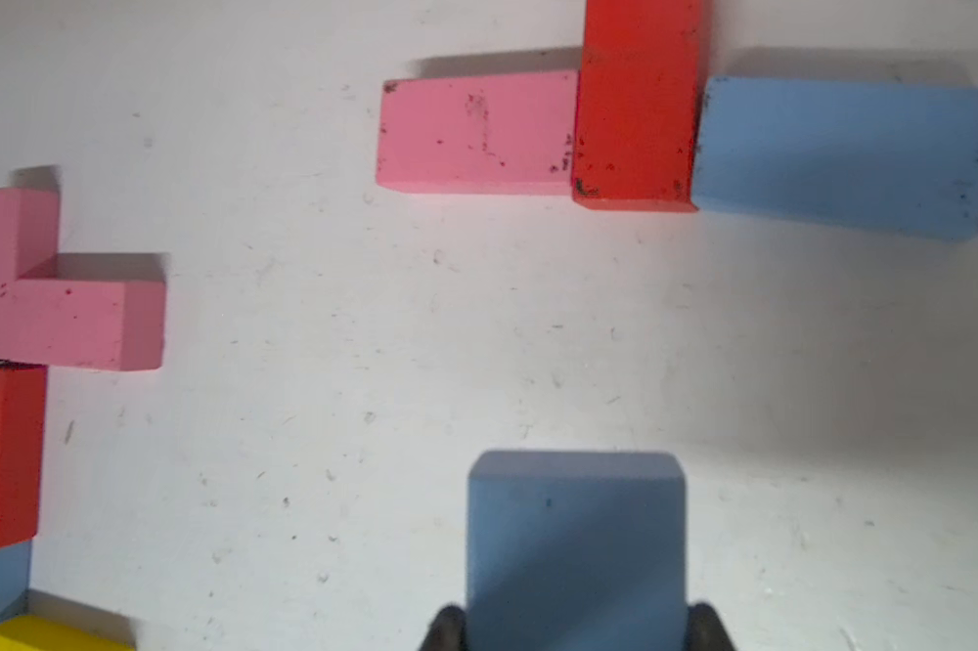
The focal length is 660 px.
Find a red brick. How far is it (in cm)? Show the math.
Position in the image: (639, 75)
Endpoints: (580, 66), (707, 78)
Apparent size = sqrt((707 - 580)^2 + (78 - 66)^2) = 128 px
Physical size: about 3.1 cm
Depth = focal length * physical size / apparent size = 660 * 3.1 / 128 = 16.0 cm
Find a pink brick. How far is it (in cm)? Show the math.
Position in the image: (475, 131)
Endpoints: (475, 193), (478, 76)
Apparent size = sqrt((478 - 475)^2 + (193 - 76)^2) = 117 px
Physical size: about 2.9 cm
Depth = focal length * physical size / apparent size = 660 * 2.9 / 117 = 16.4 cm
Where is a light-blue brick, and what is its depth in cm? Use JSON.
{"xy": [849, 158], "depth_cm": 14.2}
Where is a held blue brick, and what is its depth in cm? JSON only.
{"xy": [577, 547], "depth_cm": 8.4}
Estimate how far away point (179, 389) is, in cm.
22.8
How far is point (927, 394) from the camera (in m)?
0.147
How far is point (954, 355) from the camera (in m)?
0.145
